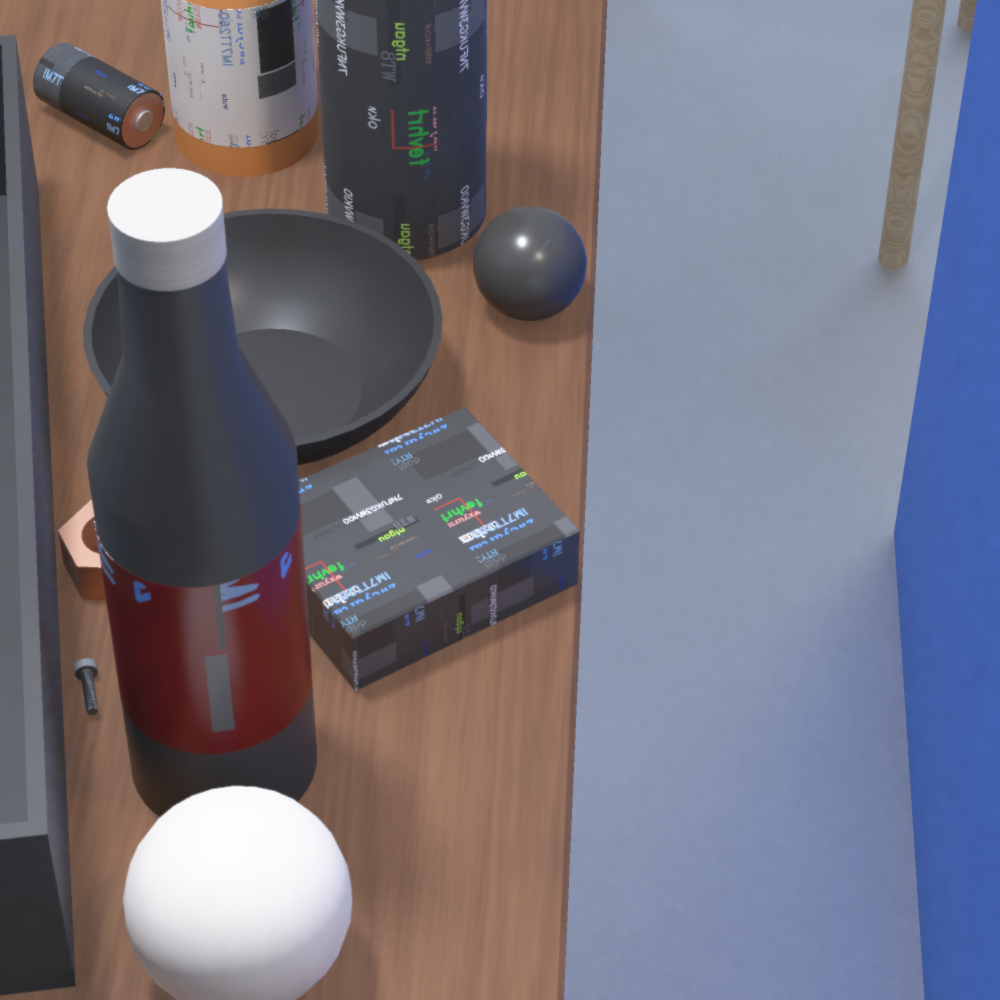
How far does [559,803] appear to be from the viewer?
87.0 cm

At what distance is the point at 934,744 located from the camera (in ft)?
6.356

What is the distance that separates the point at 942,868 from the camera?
1.868 meters

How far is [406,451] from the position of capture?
942 millimetres

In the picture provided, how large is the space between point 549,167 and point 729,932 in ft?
3.270

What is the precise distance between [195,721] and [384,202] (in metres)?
0.276

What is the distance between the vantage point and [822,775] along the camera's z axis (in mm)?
2076

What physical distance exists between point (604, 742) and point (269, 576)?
4.352 feet

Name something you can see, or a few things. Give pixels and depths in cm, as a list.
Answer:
- ball (237, 897): 77.0 cm

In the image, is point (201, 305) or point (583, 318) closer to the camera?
point (201, 305)

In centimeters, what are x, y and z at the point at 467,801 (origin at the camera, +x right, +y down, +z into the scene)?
(-1.0, 9.6, 87.1)

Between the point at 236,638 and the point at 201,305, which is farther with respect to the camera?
the point at 236,638

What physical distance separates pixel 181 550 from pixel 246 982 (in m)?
0.124

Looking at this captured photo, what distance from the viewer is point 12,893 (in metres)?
0.784

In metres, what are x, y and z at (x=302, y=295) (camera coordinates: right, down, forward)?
(-0.074, -0.076, 1.022)

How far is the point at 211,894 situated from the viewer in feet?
2.527

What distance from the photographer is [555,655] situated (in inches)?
35.99

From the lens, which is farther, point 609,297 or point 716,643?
point 609,297
